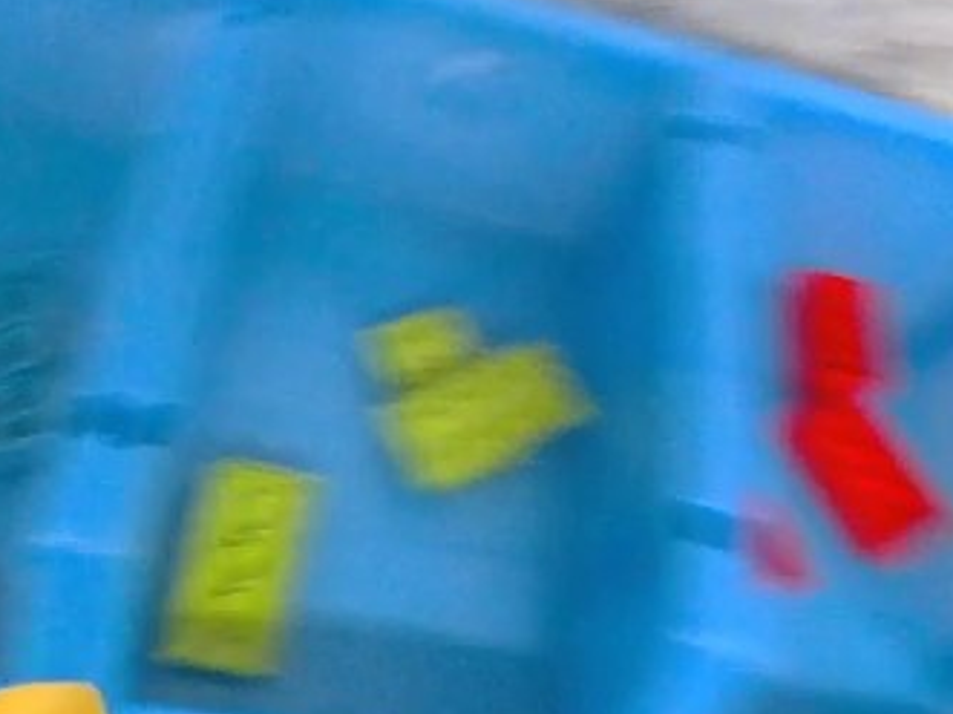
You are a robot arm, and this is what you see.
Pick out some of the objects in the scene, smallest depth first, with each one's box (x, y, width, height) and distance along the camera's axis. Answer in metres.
- yellow block: [161, 461, 159, 216]; 0.346 m
- yellow block: [380, 343, 213, 146]; 0.389 m
- yellow block: [366, 308, 115, 81]; 0.403 m
- red block: [786, 403, 161, 158]; 0.432 m
- red block: [789, 271, 101, 135]; 0.457 m

